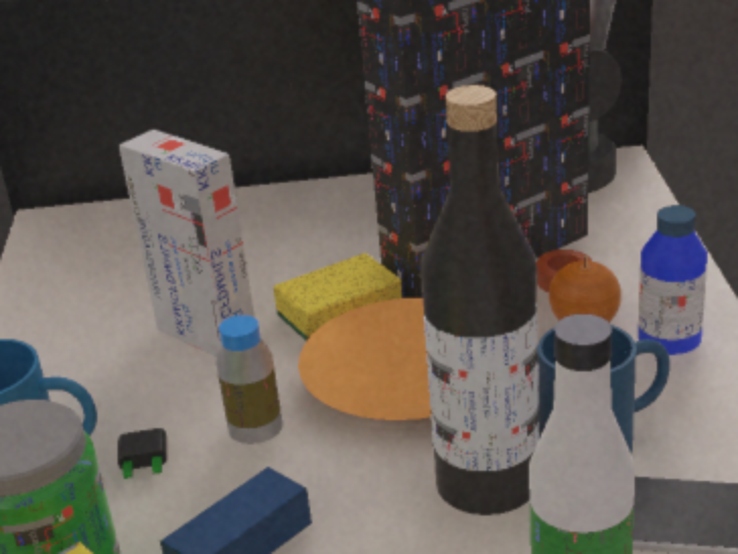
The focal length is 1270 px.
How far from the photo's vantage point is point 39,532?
753mm

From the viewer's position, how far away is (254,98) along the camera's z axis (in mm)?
1364

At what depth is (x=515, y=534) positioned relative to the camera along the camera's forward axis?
87.4 centimetres

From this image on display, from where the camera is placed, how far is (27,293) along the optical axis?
122.7 cm

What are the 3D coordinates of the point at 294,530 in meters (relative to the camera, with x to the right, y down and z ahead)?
(-0.052, 0.178, 0.890)

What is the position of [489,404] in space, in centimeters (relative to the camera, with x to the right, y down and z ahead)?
(8.1, 8.5, 84.6)

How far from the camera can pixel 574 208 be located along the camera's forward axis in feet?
3.959

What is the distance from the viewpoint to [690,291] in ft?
3.338

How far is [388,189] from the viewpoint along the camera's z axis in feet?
3.641

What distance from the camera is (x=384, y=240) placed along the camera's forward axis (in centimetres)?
114.7

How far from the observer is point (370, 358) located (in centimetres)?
107.4
